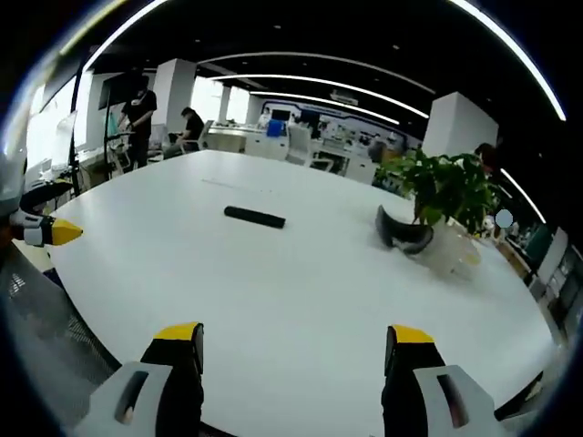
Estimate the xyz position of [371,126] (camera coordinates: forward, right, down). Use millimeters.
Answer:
(4435, 2175, -3029)

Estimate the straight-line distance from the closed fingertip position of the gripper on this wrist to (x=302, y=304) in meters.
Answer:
0.155

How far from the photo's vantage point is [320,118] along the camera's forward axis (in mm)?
4630

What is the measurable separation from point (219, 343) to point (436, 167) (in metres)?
0.595

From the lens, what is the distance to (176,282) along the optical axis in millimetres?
253

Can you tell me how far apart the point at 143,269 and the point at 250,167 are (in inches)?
28.63

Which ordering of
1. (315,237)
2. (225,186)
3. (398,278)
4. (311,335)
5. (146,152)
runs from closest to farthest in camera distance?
(311,335)
(398,278)
(315,237)
(225,186)
(146,152)

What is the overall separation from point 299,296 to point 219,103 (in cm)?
576.7

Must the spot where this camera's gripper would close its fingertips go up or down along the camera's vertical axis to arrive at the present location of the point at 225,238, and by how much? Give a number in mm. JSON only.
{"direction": "up", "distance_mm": 48}

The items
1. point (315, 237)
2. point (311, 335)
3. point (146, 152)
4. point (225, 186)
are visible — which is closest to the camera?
point (311, 335)

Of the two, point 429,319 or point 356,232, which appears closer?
point 429,319

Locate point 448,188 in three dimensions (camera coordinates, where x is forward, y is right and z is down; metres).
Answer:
(0.358, 0.392, -0.118)

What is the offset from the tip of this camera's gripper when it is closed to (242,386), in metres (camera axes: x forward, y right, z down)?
(0.027, -0.066, 0.109)

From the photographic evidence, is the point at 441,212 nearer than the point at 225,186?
Yes

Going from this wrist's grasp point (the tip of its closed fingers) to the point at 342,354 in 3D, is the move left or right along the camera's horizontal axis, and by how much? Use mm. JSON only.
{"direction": "right", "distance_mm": 53}

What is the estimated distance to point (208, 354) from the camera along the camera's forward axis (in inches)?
6.96

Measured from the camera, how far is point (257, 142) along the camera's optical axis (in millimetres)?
2528

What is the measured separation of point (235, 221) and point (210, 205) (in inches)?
4.31

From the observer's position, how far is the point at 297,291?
11.58 inches

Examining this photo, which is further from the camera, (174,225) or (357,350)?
(174,225)

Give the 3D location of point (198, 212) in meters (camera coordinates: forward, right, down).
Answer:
(0.439, -0.238, -0.055)

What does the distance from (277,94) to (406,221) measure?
5.765 metres

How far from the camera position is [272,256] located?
35.8cm

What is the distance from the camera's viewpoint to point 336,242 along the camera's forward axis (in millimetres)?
438

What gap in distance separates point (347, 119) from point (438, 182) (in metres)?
5.340

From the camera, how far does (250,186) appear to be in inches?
25.62

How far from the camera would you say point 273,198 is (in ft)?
1.951
